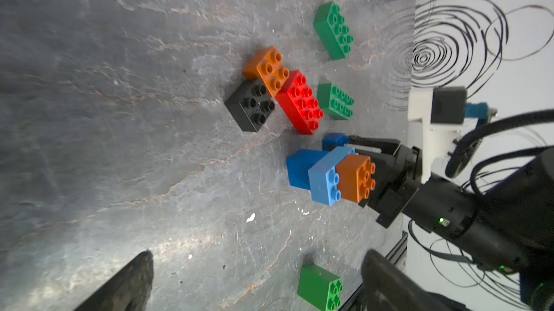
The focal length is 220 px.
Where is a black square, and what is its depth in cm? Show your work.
Location: (250, 105)
Edges: (233, 117), (268, 94)
Size in the image = sqrt((268 - 233)^2 + (117 - 94)^2) = 42 px
Actual size ≈ 3.6 cm
Distance = focal length * actual size / size in the image = 220 * 3.6 / 42 = 18.9 cm
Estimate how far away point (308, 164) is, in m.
0.229
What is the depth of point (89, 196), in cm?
12.2
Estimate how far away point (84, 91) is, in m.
0.119
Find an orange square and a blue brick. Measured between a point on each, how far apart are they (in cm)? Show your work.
Orange square: pixel (356, 168), depth ≈ 19.3 cm
Blue brick: pixel (322, 172), depth ≈ 19.8 cm
Difference in the image plane ≈ 3.0 cm
Depth difference = 19.8 - 19.3 = 0.5 cm
Distance = sqrt(difference in the image plane^2 + depth difference^2) = sqrt(3.0^2 + 0.5^2) = 3.0 cm
